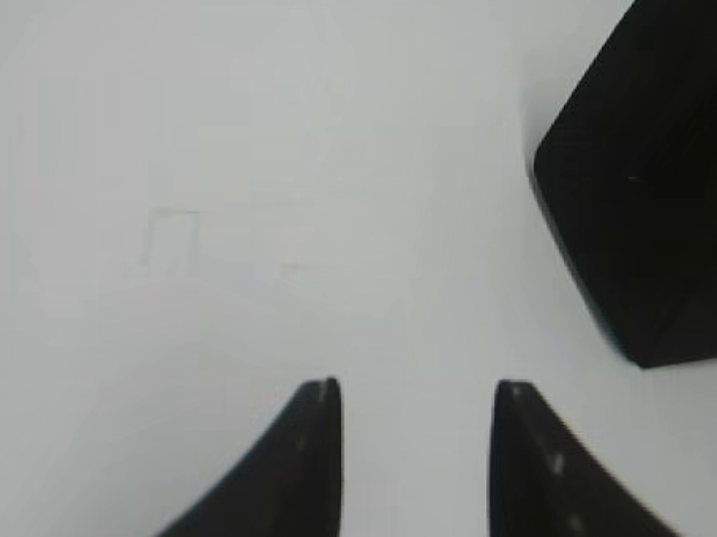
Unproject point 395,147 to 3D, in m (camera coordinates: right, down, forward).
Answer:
(0.025, -0.082, 0.520)

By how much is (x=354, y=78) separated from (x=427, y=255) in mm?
171

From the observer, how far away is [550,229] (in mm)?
483

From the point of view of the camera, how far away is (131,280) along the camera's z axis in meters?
0.44

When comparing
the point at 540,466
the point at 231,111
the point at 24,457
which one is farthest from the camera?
the point at 231,111

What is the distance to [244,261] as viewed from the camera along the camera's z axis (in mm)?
450

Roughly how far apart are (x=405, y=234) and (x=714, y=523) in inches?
8.86

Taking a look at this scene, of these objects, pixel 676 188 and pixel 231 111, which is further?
pixel 231 111

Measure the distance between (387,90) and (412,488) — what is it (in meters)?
0.30

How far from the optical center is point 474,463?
38.3 cm

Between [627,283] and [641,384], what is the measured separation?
5.5cm

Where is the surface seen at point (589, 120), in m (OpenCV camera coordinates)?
(0.137, -0.087, 0.449)

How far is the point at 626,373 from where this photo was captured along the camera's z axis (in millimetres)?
420

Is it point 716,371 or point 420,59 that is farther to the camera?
point 420,59

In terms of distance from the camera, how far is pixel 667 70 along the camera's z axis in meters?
0.38

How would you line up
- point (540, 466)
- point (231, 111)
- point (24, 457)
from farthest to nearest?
point (231, 111)
point (24, 457)
point (540, 466)

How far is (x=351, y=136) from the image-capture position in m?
0.52

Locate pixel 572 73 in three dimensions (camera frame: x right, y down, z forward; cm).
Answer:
(16.6, -15.1, 58.6)

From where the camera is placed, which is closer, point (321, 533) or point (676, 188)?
point (321, 533)

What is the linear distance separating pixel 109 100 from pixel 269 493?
0.49m

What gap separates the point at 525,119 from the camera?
54.8cm

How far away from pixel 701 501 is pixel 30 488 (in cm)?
31.4

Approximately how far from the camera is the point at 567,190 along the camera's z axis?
0.47m
